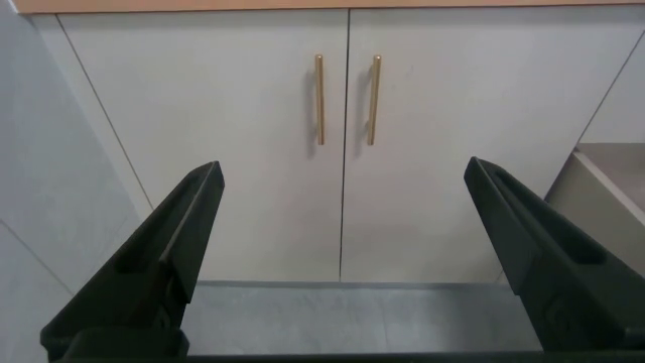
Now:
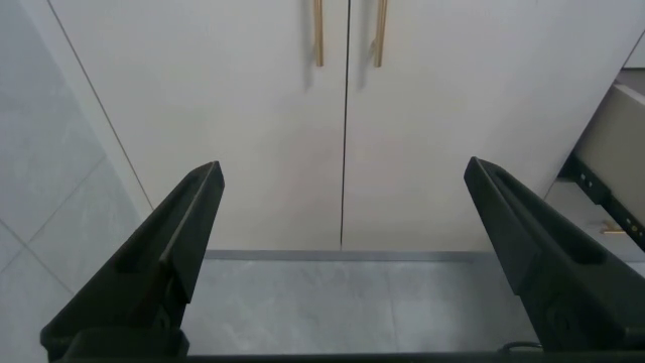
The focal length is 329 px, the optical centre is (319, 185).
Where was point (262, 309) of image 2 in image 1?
[267, 333]
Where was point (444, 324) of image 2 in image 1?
[433, 348]
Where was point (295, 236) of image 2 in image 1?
[298, 269]
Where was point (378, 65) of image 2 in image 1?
[371, 142]
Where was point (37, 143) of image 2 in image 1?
[79, 208]
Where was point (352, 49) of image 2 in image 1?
[348, 128]
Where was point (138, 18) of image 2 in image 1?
[166, 105]
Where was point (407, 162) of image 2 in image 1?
[397, 212]
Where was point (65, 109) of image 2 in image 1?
[100, 174]
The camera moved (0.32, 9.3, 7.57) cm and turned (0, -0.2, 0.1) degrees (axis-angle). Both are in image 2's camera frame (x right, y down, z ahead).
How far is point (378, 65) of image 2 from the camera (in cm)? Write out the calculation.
Match in image 1: (371, 142)
Lens distortion: small
With the camera's turn undone = (371, 142) rotated by (0, 0.2, -0.1) degrees = (372, 142)
Parallax in y = 142 - 65 = 77 px
Pixels from centre = 142 - 185 = -43 px
Depth = (focal length * move down - pixels from centre * move ahead) / parallax = (329 * 9.3 - (-43) * 7.57) / 77 = (3059.7 - (-325.51)) / 77 = 3385.21 / 77 = 44.0 cm
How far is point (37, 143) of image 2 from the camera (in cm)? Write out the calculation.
Match in image 1: (79, 208)
Lens distortion: small
With the camera's turn undone = (79, 208) rotated by (0, 0.2, -0.1) degrees = (81, 208)
Parallax in y = 208 - 143 = 65 px
Pixels from centre = 208 - 185 = 23 px
Depth = (focal length * move down - pixels from centre * move ahead) / parallax = (329 * 9.3 - 23 * 7.57) / 65 = (3059.7 - 174.11) / 65 = 2885.59 / 65 = 44.4 cm
